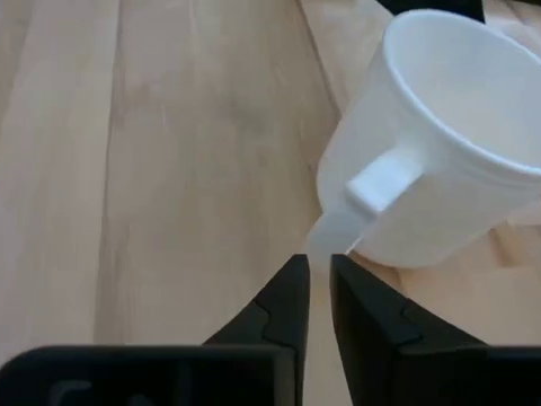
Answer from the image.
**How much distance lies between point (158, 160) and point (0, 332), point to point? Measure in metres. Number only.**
0.095

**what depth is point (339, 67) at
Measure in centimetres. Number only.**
27.1

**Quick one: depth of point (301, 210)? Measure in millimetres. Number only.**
192

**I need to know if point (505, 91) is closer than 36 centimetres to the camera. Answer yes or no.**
yes

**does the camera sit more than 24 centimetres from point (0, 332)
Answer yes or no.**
no

